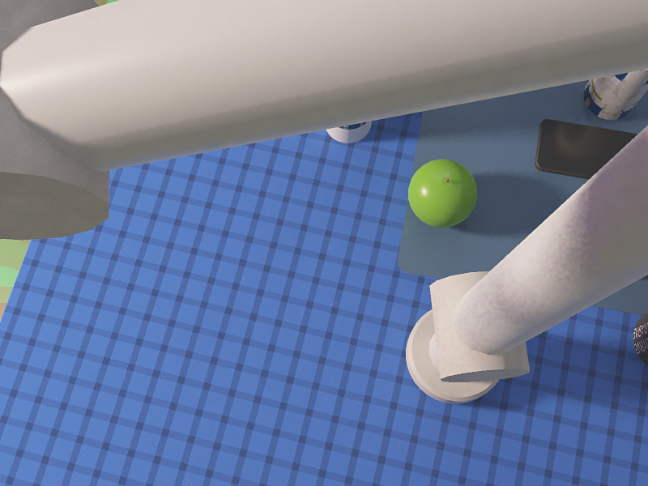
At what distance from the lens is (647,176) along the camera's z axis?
36.8 centimetres

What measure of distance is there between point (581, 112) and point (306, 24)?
0.829 metres

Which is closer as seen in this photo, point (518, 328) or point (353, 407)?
point (518, 328)

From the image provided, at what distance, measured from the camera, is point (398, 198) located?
0.968 meters

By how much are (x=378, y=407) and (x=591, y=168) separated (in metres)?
0.398

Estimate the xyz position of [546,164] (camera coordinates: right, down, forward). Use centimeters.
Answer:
(27.7, -9.8, 97.0)

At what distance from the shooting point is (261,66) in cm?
25.8

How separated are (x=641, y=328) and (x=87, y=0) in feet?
2.436

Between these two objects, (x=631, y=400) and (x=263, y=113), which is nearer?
(x=263, y=113)

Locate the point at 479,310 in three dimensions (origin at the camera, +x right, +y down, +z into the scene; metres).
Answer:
(0.128, 0.056, 0.640)

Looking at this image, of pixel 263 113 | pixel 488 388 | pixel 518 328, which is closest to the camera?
pixel 263 113

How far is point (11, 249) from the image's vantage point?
1.821m

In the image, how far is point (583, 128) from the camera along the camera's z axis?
3.229 feet

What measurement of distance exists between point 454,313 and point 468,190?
22.2cm

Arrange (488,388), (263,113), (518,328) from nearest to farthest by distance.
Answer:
(263,113) < (518,328) < (488,388)

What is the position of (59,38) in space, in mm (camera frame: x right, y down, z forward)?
(-101, -78, 296)

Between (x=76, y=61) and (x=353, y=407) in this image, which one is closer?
(x=76, y=61)

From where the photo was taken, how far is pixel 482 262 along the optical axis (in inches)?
37.06

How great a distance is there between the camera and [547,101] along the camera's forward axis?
1.005m

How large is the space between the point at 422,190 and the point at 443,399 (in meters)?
0.238

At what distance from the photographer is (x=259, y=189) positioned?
97.3 cm

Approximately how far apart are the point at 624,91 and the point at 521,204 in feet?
0.581

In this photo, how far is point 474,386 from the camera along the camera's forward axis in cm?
86.4
